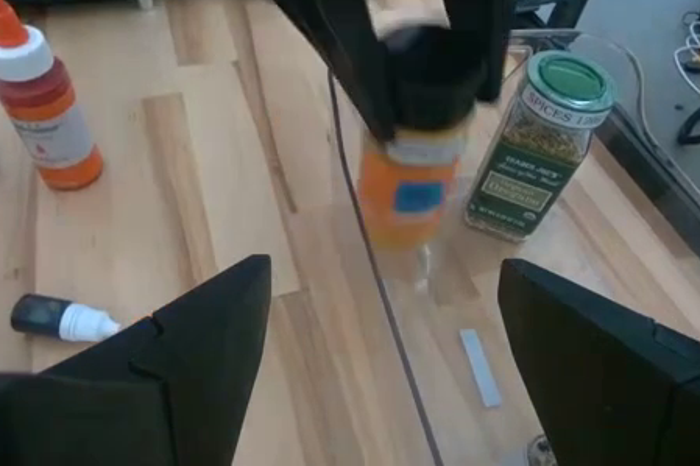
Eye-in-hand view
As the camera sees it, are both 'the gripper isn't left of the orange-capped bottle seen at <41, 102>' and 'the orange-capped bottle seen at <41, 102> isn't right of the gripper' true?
yes
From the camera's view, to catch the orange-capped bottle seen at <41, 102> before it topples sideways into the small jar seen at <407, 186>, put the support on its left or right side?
right
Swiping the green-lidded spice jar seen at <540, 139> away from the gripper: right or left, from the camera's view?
right
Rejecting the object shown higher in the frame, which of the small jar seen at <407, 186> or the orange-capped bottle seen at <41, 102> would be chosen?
the small jar
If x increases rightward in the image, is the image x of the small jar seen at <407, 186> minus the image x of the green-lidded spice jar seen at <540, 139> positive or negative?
negative
